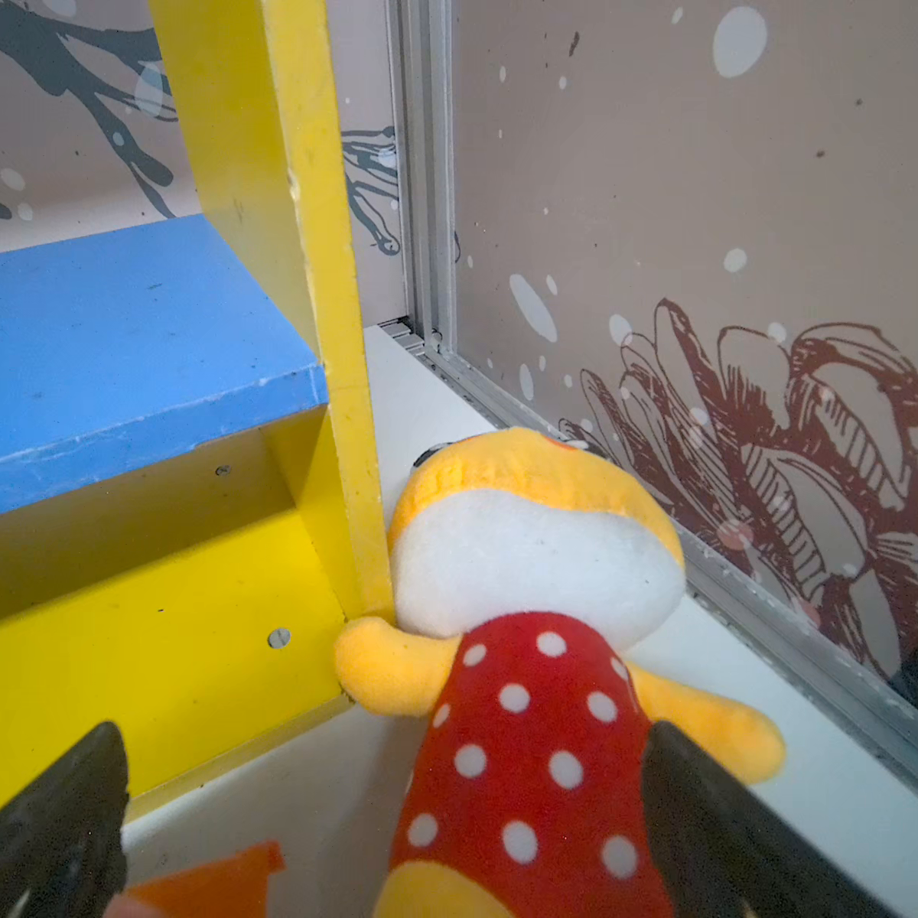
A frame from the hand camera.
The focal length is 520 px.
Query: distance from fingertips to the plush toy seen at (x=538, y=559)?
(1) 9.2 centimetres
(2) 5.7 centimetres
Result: (1)
